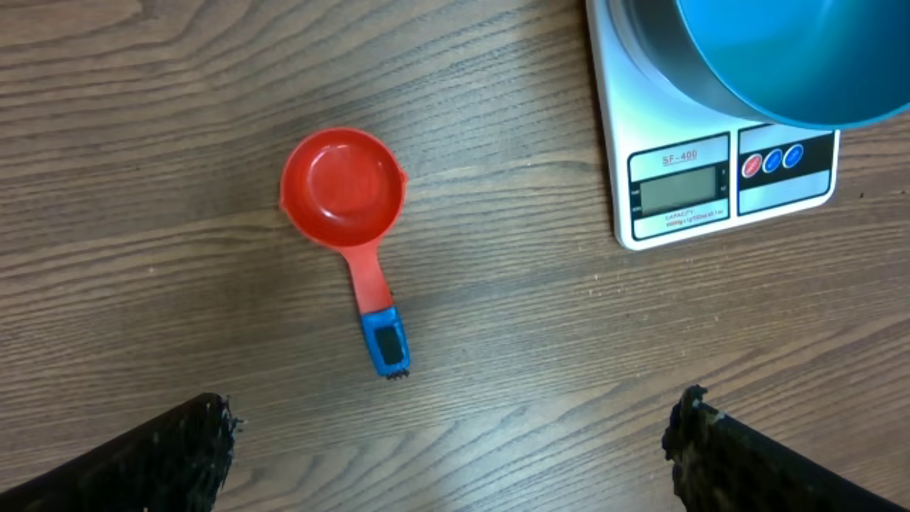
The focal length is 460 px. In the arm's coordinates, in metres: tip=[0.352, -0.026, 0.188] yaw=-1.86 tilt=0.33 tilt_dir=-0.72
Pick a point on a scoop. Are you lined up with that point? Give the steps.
Scoop: at (343, 182)
Where the gripper would land: (409, 263)
Offset right in the image ≈ -0.038 m
Offset up in the image ≈ 0.049 m
Image right, in the arm's axes = (cos(yaw), sin(yaw)) = (cos(-1.86), sin(-1.86)) = (-0.285, -0.958)
Image up, in the arm's axes = (-sin(yaw), cos(yaw)) = (0.958, -0.285)
Move = offset right × image right + offset up × image up = -0.038 × (-0.285, -0.958) + 0.049 × (0.958, -0.285) = (0.058, 0.022) m
New position = tip + move = (0.352, -0.026) + (0.058, 0.022) = (0.410, -0.004) m
Length of the move = √(0.058² + 0.022²) = 0.062 m
Lined up (within 0.02 m)? 0.062 ≥ 0.02, so no
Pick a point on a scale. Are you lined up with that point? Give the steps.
Scale: at (718, 182)
Where the gripper would land: (409, 263)
Offset right in the image ≈ 0.193 m
Offset up in the image ≈ 0.052 m
Image right, in the arm's axes = (cos(yaw), sin(yaw)) = (cos(-1.86), sin(-1.86)) = (-0.285, -0.958)
Image up, in the arm's axes = (-sin(yaw), cos(yaw)) = (0.958, -0.285)
Move = offset right × image right + offset up × image up = 0.193 × (-0.285, -0.958) + 0.052 × (0.958, -0.285) = (-0.005, -0.200) m
New position = tip + move = (0.352, -0.026) + (-0.005, -0.200) = (0.347, -0.226) m
Length of the move = √((-0.005)² + (-0.200)²) = 0.200 m
Lined up (within 0.02 m)? 0.200 ≥ 0.02, so no
